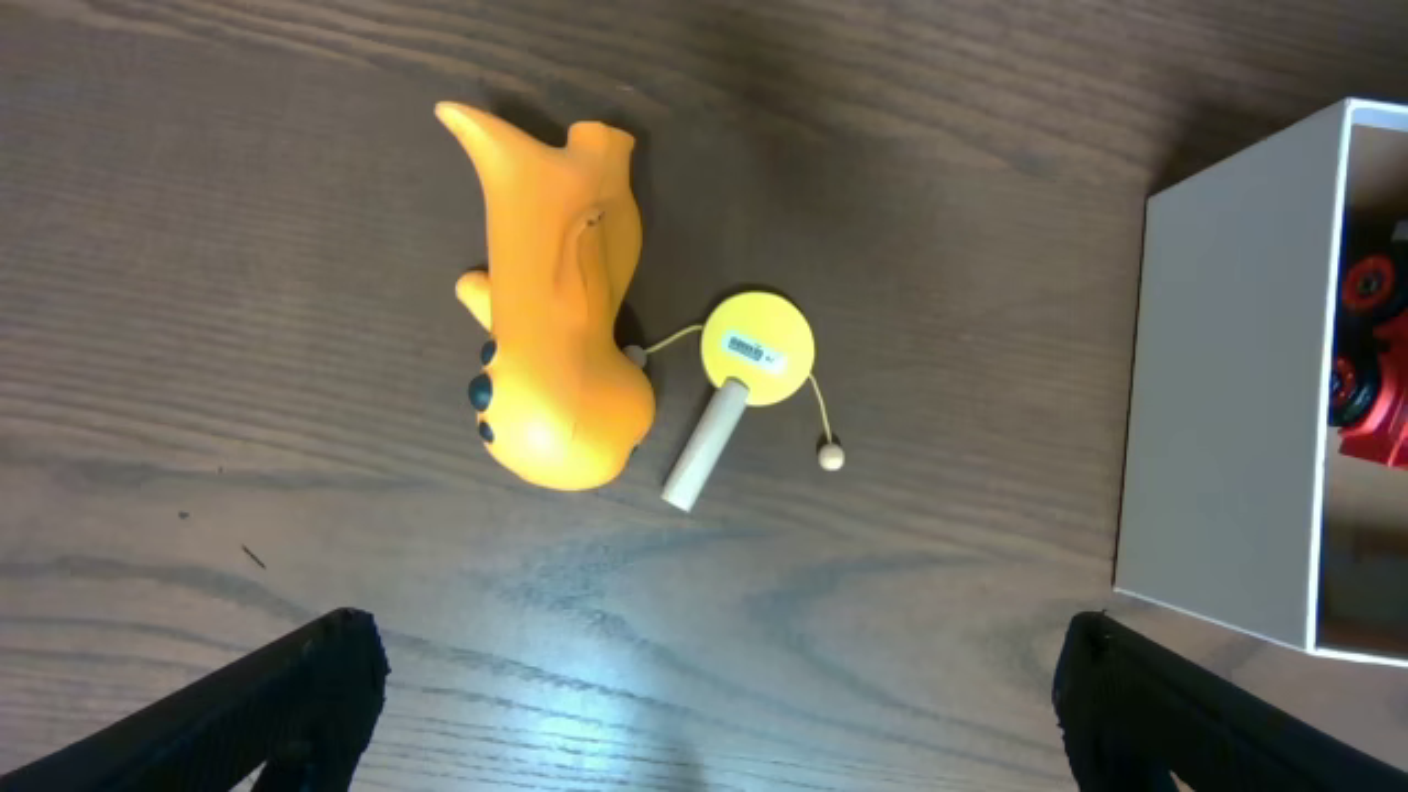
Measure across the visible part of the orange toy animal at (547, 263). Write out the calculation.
Actual span ≈ 13.1 cm
Edges: (535, 139), (569, 489)
Span in pixels = √((569 - 535)² + (489 - 139)²) = 352 px
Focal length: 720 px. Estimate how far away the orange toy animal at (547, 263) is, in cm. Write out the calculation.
Depth = focal length × actual span / span in pixels = 720 × 13.1 / 352 = 26.8 cm
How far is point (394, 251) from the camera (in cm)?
31.6
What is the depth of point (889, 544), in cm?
32.1
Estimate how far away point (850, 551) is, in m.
0.320
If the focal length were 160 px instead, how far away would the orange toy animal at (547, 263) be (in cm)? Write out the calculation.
Depth = focal length × actual span / span in pixels = 160 × 13.1 / 352 = 6.0 cm
